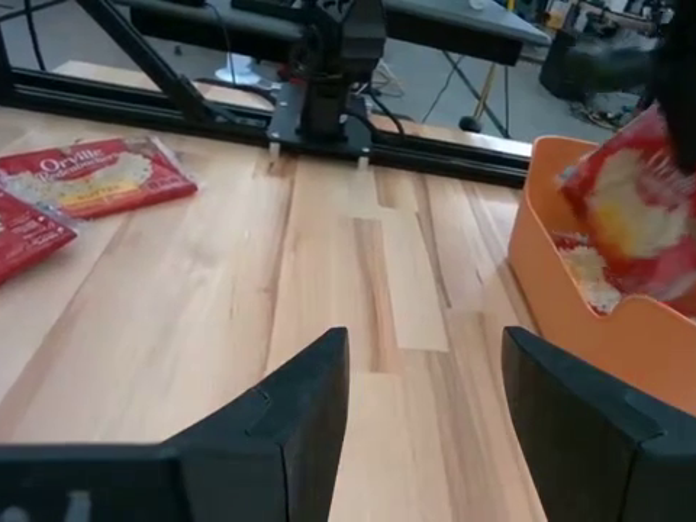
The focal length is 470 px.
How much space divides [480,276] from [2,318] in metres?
0.371

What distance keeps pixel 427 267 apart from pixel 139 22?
0.697m

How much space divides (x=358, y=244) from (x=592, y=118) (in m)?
4.188

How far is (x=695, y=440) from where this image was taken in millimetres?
54

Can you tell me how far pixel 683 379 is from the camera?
25.7 centimetres

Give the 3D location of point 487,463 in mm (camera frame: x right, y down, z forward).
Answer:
(87, 126, 283)

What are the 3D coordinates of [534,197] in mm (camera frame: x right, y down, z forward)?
(190, -64, 463)

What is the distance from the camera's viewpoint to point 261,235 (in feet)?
1.430

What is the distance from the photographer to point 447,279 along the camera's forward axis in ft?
1.411

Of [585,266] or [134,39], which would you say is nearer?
[585,266]

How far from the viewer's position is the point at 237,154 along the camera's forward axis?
21.80 inches

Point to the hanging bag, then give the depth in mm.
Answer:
[653,196], 363 mm

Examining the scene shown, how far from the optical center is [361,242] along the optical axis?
1.484 ft

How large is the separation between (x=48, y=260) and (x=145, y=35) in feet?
2.032

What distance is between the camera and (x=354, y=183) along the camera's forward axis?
546mm

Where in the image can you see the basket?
[680, 341]

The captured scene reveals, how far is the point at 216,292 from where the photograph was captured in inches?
14.46

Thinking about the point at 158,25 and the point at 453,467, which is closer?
the point at 453,467

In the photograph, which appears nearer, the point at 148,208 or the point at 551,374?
the point at 551,374
